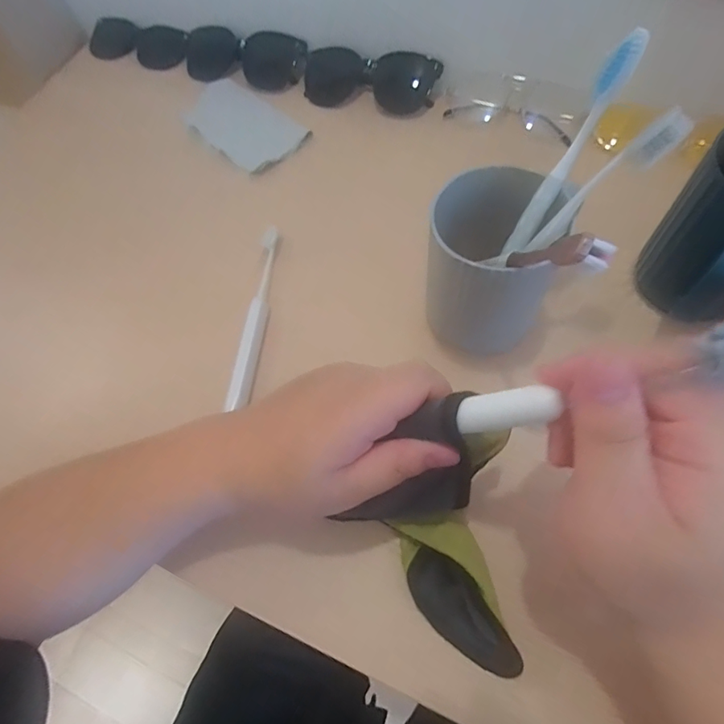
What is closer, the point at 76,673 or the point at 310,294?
the point at 310,294

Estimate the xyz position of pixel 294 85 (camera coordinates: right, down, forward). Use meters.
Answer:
(-0.071, -0.291, 0.484)

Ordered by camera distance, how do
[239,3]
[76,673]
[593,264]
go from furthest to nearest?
[76,673]
[239,3]
[593,264]

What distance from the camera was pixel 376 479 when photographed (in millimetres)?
218

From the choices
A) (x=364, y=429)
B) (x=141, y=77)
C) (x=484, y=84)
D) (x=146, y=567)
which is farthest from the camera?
(x=141, y=77)

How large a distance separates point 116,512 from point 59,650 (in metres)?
1.158

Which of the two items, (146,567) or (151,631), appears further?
(151,631)

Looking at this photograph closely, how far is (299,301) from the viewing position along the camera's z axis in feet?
1.590

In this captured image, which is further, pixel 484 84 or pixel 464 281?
pixel 484 84

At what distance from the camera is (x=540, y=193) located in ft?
0.890

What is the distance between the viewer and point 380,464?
21.7cm

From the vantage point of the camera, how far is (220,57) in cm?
49.2

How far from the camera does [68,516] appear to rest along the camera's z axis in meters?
0.235

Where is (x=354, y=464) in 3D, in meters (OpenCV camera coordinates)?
(-0.004, 0.049, 0.219)

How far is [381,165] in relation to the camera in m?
0.456

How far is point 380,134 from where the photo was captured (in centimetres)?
45.2

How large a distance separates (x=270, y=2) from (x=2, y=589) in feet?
2.581

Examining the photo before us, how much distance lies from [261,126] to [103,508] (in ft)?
1.259

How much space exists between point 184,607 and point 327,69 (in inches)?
49.62

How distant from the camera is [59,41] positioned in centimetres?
62.3

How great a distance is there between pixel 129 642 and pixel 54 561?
113.1 cm

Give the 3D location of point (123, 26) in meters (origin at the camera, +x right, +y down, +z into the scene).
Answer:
(-0.270, -0.380, 0.520)

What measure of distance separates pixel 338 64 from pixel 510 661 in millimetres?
514
